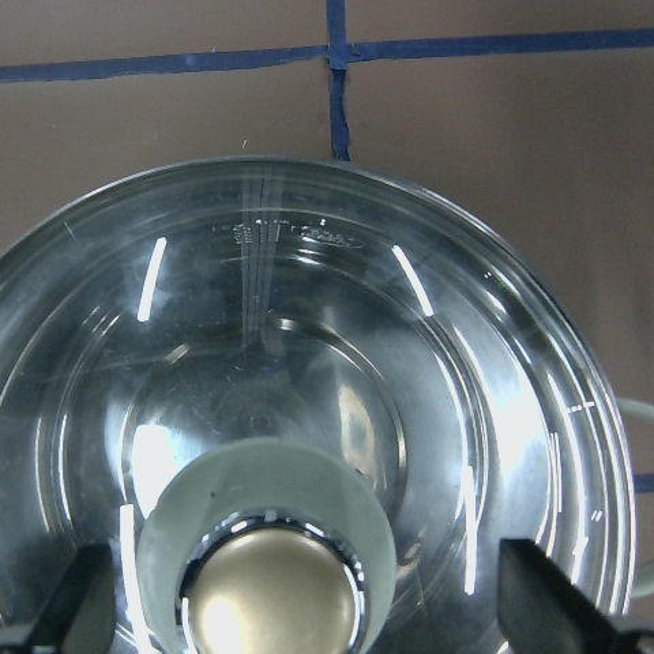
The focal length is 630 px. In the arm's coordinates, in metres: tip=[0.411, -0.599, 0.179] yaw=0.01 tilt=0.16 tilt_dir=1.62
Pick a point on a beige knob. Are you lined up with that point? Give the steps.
Beige knob: pixel (273, 593)
Spot straight below the gripper: (300, 555)
Error right in the picture ≈ -0.007 m
Error up in the picture ≈ -0.003 m
Picture right, in the arm's axes = (cos(yaw), sin(yaw)) = (cos(0.01), sin(0.01)) = (1.000, 0.010)
Picture up, in the arm's axes = (-sin(yaw), cos(yaw)) = (-0.010, 1.000)
Move = error right × picture right + error up × picture up = -0.007 × (1.000, 0.010) + (-0.003) × (-0.010, 1.000) = (-0.007, -0.003) m
Goal = tip + move = (0.411, -0.599) + (-0.007, -0.003) = (0.404, -0.602) m
Distance to move = √((-0.007)² + (-0.003)²) = 0.008 m
Lined up (within 0.02 m)? 0.008 < 0.02, so yes
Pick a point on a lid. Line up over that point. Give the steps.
Lid: pixel (203, 305)
Spot straight below the gripper: (300, 555)
Error right in the picture ≈ -0.033 m
Error up in the picture ≈ 0.073 m
Picture right, in the arm's axes = (cos(yaw), sin(yaw)) = (cos(0.01), sin(0.01)) = (1.000, 0.010)
Picture up, in the arm's axes = (-sin(yaw), cos(yaw)) = (-0.010, 1.000)
Move = error right × picture right + error up × picture up = -0.033 × (1.000, 0.010) + 0.073 × (-0.010, 1.000) = (-0.034, 0.073) m
Goal = tip + move = (0.411, -0.599) + (-0.034, 0.073) = (0.377, -0.526) m
Distance to move = √((-0.034)² + 0.073²) = 0.081 m
Lined up before moving (within 0.02 m)? 0.081 ≥ 0.02, so no
